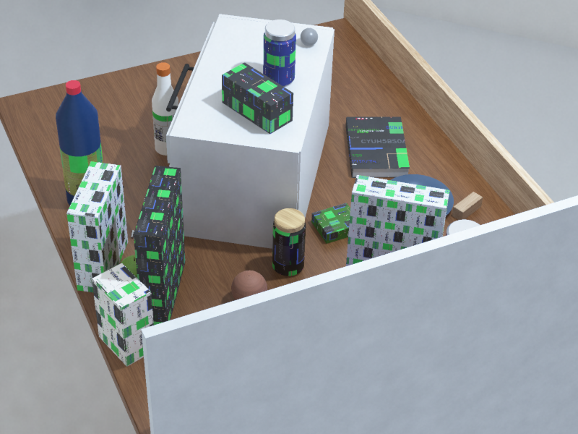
1. What's the as-the-crow-flies distance from the box at 332,222 to the book at 376,147?
about 0.28 meters
2. What's the as-the-crow-flies distance from the jar at 288,241 to pixel 76,301?
about 1.46 meters
3. What's the as-the-crow-flies distance from pixel 326,152 to pixel 421,172?
about 0.23 meters
4. What's the as-the-crow-flies distance from pixel 312,70 to pixel 261,93?
about 0.23 meters
5. What's the as-the-crow-flies distance from pixel 381,184 to pixel 458,228?
about 0.34 meters
6. Is the jar at 288,241 nearer to the point the photo was taken from than pixel 326,152? Answer yes or no.
yes
7. Depth estimate for pixel 458,228, please.
about 2.54 meters
